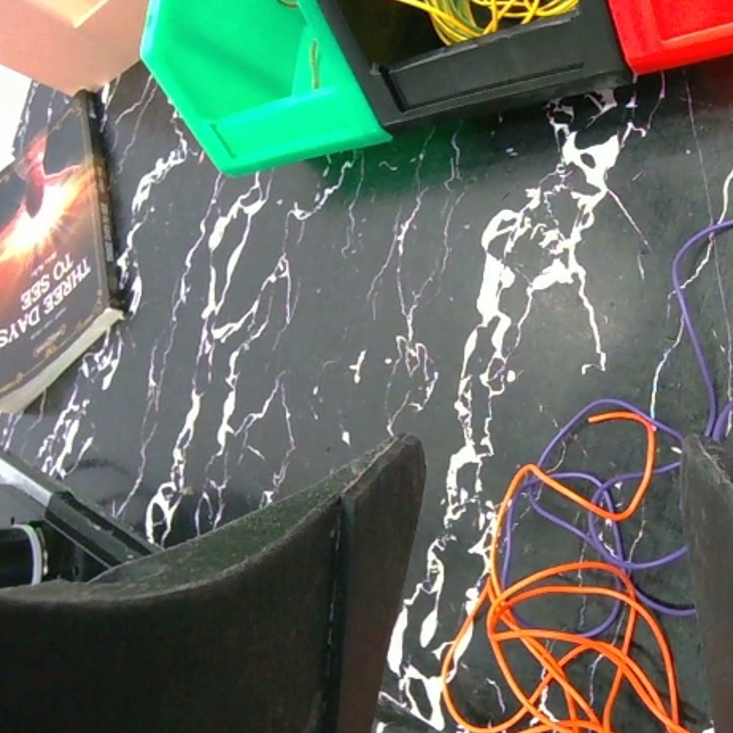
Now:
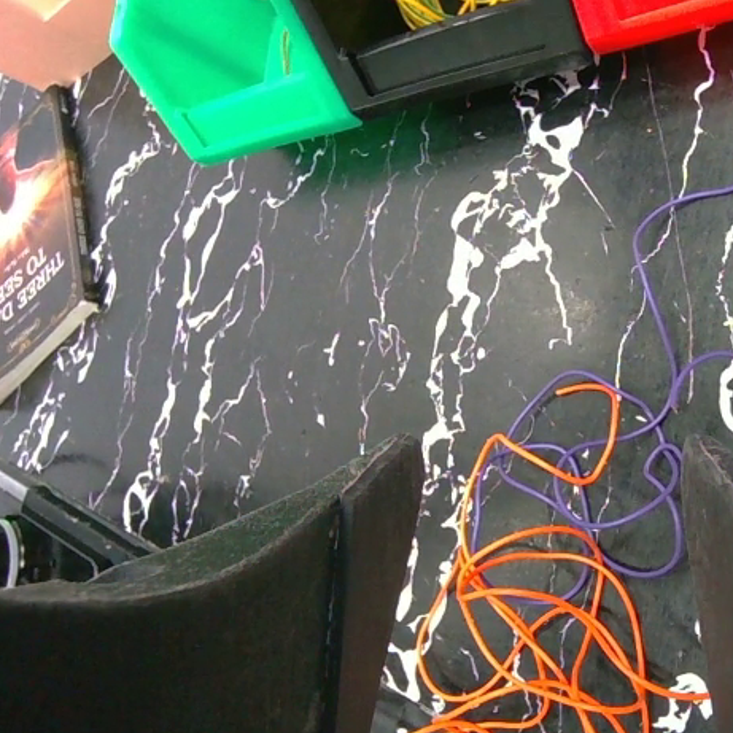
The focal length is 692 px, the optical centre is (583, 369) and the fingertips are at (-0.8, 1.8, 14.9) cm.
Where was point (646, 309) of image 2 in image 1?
[683, 337]
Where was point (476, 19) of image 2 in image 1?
[512, 36]
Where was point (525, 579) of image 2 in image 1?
[555, 613]
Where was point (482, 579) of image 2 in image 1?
[514, 615]
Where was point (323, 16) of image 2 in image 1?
[355, 30]
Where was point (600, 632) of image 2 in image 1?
[631, 669]
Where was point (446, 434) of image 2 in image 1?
[474, 458]
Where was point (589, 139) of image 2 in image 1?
[625, 159]
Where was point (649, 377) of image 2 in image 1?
[685, 407]
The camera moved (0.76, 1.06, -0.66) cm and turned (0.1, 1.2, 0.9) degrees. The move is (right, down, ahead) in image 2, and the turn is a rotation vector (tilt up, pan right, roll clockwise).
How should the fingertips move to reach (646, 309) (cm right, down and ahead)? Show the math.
Same point in image 1: (683, 337)
Lens distortion: small
Corrected for the turn = (683, 337) rotated by (-0.1, -1.2, -0.9) degrees = (668, 337)
Parallax in y = 337 − 309 = 28 px
Pixels from centre = 337 − 369 = -32 px
Depth = (focal length × move down − pixels from centre × move ahead) / parallax = (692 × 1.06 − (-32) × (-0.66)) / 28 = (733.52 − 21.12) / 28 = 712.4 / 28 = 25.4 cm
Right of the camera = (x − centre x) × depth / focal length = (646 − 583) × 25.4 / 692 = 2.3 cm
Down from the camera = (y − centre y) × depth / focal length = (309 − 369) × 25.4 / 692 = -2.2 cm
From the fingertips = (right, down, depth) − fingertips = (2.3, -2.2, 25.4) − (-0.8, 1.8, 14.9) = (3.1, -4.0, 10.5) cm
Is that point where the fingertips would close? no
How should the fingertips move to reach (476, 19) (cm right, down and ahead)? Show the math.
Same point in image 1: (512, 36)
Lens distortion: small
Corrected for the turn = (512, 36) rotated by (-0.1, -1.2, -0.9) degrees = (492, 38)
Parallax in y = 38 − 19 = 19 px
Pixels from centre = 38 − 369 = -331 px
Depth = (focal length × move down − pixels from centre × move ahead) / parallax = (692 × 1.06 − (-331) × (-0.66)) / 19 = (733.52 − 218.46) / 19 = 515.06 / 19 = 27.1 cm
Right of the camera = (x − centre x) × depth / focal length = (476 − 583) × 27.1 / 692 = -4.2 cm
Down from the camera = (y − centre y) × depth / focal length = (19 − 369) × 27.1 / 692 = -13.7 cm
From the fingertips = (right, down, depth) − fingertips = (-4.2, -13.7, 27.1) − (-0.8, 1.8, 14.9) = (-3.4, -15.5, 12.2) cm
Is that point where the fingertips would close? no
